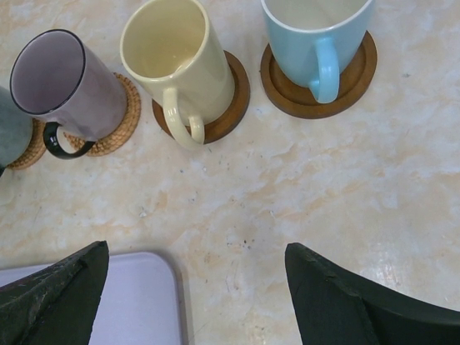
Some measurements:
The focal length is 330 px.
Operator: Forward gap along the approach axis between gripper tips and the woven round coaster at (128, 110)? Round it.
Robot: Approximately 0.25 m
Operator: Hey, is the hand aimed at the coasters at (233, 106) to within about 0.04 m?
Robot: Nope
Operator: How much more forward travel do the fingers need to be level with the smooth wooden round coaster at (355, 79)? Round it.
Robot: Approximately 0.20 m
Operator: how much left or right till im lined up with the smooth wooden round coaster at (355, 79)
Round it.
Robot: Right by 0.15 m
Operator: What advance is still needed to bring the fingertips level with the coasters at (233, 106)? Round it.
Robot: Approximately 0.21 m
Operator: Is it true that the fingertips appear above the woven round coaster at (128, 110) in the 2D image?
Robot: Nope
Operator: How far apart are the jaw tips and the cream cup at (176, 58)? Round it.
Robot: Approximately 0.25 m
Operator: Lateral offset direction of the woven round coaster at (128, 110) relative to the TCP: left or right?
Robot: Left
